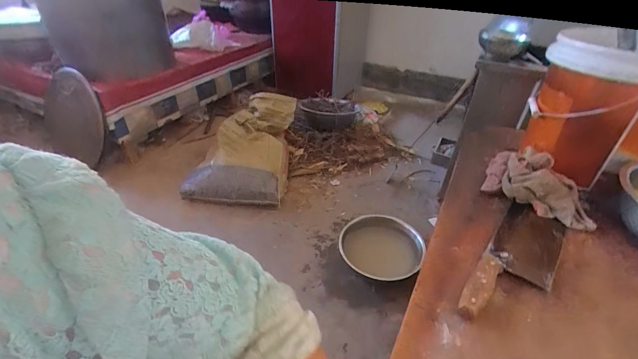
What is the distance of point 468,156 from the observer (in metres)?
1.311

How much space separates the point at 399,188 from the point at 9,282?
1.376 meters

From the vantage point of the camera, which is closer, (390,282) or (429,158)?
(390,282)

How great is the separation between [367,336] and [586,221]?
2.322ft

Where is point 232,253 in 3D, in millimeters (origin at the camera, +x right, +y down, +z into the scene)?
(-77, 66, 282)

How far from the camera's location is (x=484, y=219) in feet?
1.837

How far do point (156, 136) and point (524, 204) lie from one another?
175.9 cm

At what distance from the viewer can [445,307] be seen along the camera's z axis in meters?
0.436

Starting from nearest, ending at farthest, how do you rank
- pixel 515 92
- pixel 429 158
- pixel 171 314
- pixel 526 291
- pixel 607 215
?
pixel 171 314 → pixel 526 291 → pixel 607 215 → pixel 515 92 → pixel 429 158

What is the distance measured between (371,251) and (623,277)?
74.3 cm

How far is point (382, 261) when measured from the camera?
111.7 cm

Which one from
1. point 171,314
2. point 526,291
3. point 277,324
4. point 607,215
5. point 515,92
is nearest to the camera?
point 171,314

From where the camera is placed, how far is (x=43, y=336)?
149 mm

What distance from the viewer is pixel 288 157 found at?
1596 millimetres

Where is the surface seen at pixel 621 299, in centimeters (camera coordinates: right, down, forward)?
(41.7, 16.6, 43.5)

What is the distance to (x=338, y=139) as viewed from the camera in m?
1.554

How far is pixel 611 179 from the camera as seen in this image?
56.9 centimetres

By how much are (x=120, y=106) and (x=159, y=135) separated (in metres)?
0.268

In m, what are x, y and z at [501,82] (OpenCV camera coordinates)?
(0.599, -0.318, 1.035)

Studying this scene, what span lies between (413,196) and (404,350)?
104.7 centimetres

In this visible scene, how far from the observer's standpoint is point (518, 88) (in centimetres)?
106.7

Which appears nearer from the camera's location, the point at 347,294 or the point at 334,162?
the point at 347,294

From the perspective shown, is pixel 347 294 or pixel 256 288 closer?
pixel 256 288
